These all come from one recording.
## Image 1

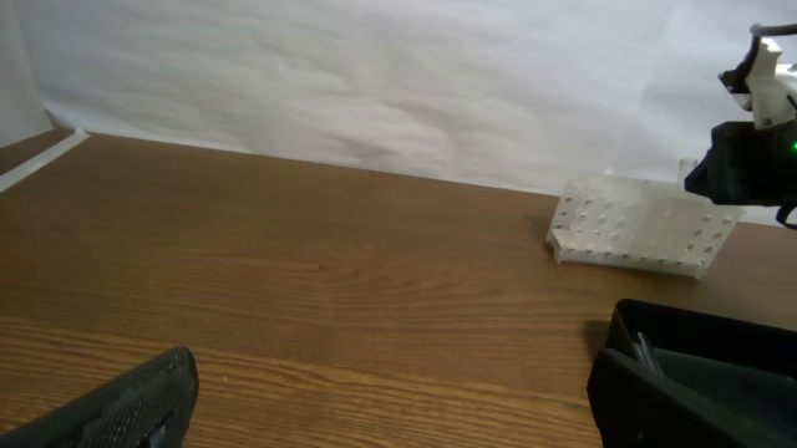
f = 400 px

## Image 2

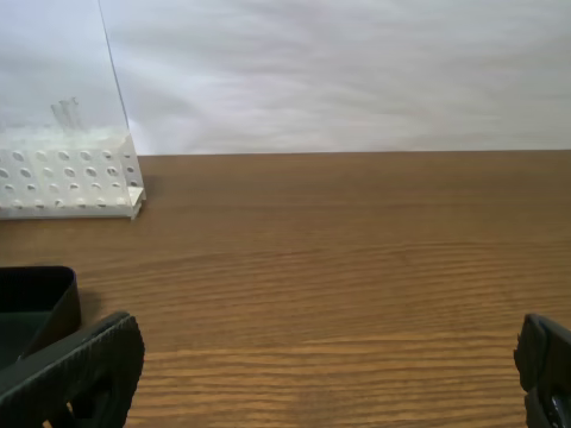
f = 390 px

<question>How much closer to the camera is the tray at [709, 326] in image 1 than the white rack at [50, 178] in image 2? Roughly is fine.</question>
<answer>76 mm</answer>
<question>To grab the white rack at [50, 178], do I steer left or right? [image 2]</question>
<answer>Left</answer>
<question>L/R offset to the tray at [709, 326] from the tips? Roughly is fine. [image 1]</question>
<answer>Right: 263 mm</answer>
